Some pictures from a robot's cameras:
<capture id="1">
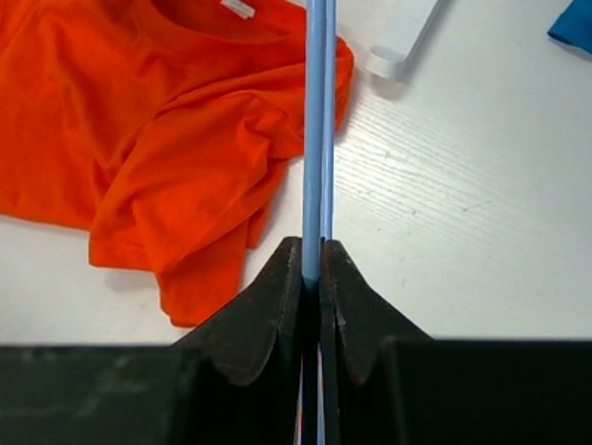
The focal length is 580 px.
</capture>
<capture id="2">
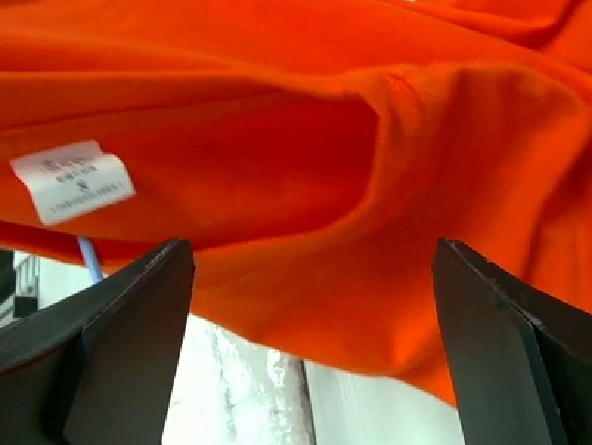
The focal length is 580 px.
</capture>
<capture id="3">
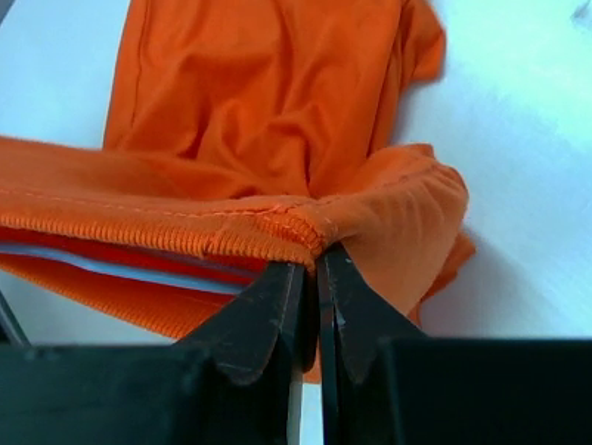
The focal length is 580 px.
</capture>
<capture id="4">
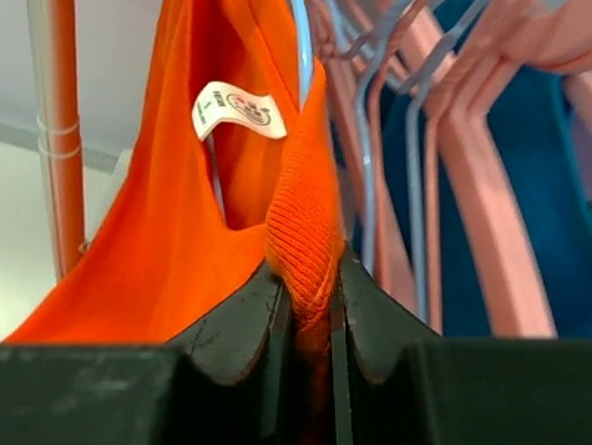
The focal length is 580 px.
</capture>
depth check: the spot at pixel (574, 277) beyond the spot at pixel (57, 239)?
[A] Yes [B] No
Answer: [B]
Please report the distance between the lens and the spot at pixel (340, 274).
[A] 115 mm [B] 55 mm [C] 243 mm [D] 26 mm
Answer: [A]
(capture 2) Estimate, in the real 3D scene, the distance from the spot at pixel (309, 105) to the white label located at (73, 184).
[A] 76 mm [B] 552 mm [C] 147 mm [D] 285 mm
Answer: [A]
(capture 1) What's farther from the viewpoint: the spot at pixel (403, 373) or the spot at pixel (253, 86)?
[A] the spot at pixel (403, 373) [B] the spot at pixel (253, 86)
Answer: [B]
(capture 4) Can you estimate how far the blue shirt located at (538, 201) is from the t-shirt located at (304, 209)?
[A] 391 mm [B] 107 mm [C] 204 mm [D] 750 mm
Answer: [C]
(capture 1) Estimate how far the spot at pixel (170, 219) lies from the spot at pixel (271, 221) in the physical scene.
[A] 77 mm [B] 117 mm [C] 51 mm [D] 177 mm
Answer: [A]
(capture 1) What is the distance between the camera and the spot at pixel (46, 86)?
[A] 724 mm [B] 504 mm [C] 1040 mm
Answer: [B]
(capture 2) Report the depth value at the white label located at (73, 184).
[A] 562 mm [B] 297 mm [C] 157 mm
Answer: [C]
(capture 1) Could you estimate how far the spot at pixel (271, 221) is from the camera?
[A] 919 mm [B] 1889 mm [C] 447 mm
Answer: [C]
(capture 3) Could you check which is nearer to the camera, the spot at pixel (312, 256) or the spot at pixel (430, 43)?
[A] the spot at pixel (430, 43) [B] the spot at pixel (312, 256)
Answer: [B]
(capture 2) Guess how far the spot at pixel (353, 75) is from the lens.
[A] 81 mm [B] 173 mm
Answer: [B]
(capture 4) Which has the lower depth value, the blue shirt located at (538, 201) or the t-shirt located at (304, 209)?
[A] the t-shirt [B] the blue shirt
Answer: [A]
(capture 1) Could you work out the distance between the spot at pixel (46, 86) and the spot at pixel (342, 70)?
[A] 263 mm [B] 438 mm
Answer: [A]
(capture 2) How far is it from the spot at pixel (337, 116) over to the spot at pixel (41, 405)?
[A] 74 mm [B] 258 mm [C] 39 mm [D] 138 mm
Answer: [D]
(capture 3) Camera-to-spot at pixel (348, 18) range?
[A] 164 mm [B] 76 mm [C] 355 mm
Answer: [C]
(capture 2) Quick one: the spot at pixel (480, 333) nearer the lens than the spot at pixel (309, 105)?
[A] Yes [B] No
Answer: [A]
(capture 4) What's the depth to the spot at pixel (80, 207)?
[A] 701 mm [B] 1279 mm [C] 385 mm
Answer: [C]
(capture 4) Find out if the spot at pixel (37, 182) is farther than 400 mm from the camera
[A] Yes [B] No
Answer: [A]
